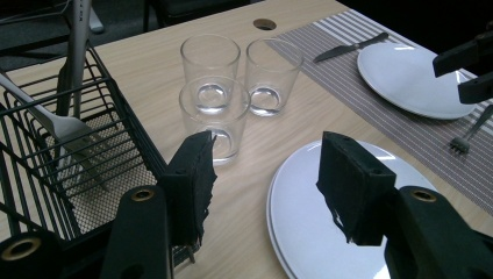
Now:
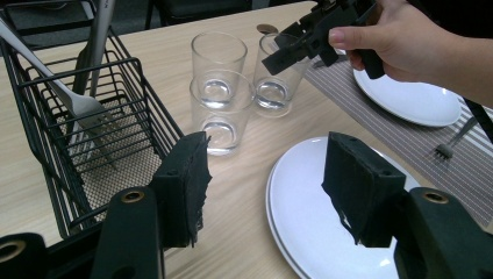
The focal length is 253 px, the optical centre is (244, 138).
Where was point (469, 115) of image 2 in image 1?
[486, 103]
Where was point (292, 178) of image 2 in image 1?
[294, 186]
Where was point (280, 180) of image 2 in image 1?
[282, 190]
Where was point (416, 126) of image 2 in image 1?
[428, 119]
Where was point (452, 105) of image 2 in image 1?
hidden
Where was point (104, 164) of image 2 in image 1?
[94, 186]
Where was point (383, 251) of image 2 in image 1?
hidden
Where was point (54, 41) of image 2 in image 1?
[55, 48]
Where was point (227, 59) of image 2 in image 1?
[221, 62]
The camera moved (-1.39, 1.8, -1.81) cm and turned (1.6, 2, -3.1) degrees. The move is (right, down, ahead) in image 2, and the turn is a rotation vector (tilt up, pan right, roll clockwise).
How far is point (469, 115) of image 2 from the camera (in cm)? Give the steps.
Match in image 1: (486, 103)
Lens distortion: small
Without the rotation = (486, 103) rotated by (-1.6, -2, 3.1) degrees = (470, 124)
Shift in y = 124 − 115 = 9 px, too small to triangulate
Depth by eye ≈ 47.5 cm
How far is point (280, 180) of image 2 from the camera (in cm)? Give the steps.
Match in image 1: (282, 190)
Lens distortion: small
Without the rotation = (282, 190) rotated by (-1.6, -2, 3.1) degrees = (270, 199)
Shift in y = 199 − 180 = 19 px
Pixels from centre = 199 − 138 = 61 px
Depth = (focal length × move down − pixels from centre × move ahead) / shift = (253 × 1.8 − 61 × (-1.81)) / 19 = (455.4 − (-110.41)) / 19 = 565.81 / 19 = 29.8 cm
